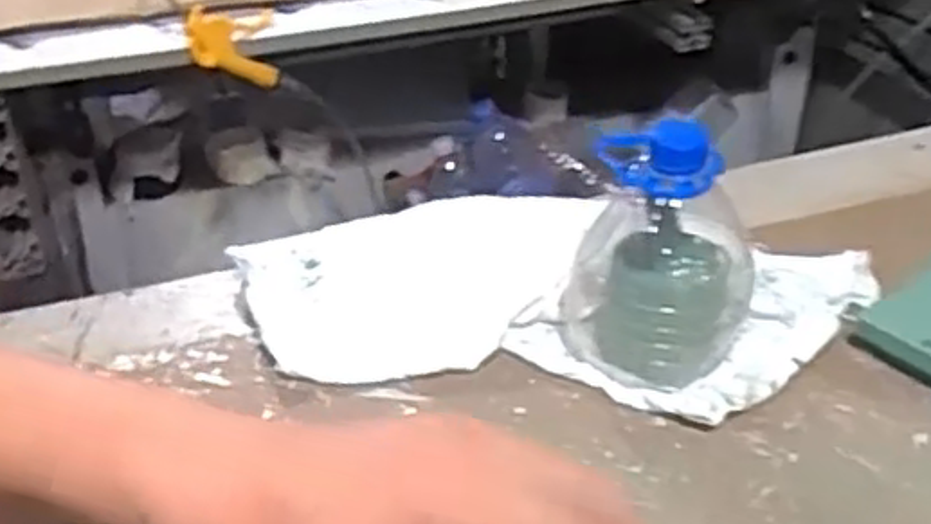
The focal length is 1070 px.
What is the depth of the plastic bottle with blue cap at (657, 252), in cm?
59.7
